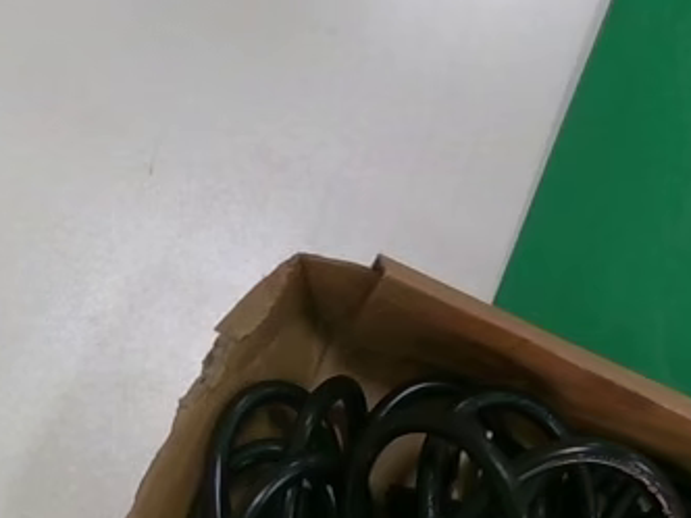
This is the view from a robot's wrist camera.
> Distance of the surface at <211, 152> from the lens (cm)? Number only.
28.4
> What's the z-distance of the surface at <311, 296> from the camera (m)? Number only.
0.241
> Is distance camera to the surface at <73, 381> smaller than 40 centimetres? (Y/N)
Y
